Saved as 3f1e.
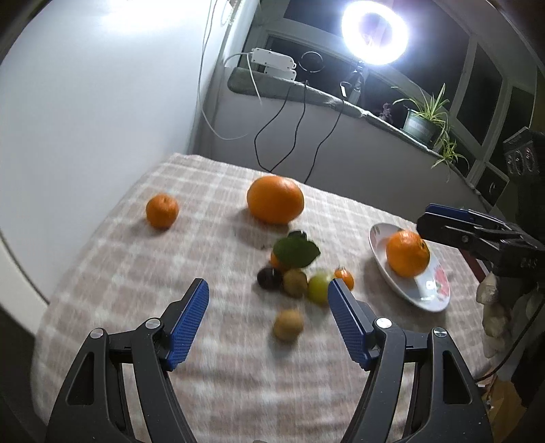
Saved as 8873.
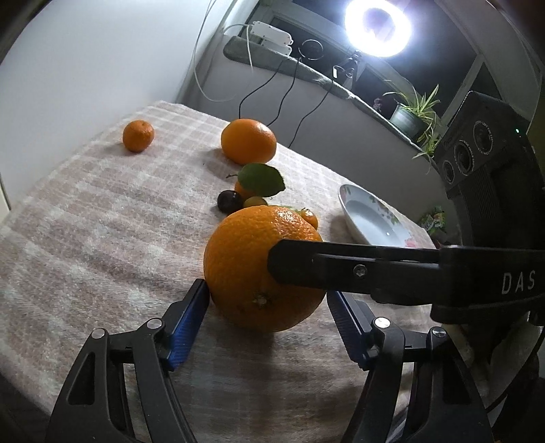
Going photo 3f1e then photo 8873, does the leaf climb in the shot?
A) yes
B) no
A) yes
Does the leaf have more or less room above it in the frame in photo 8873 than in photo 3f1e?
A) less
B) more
A) less
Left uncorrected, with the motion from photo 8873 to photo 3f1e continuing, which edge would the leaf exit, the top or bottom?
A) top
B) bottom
B) bottom
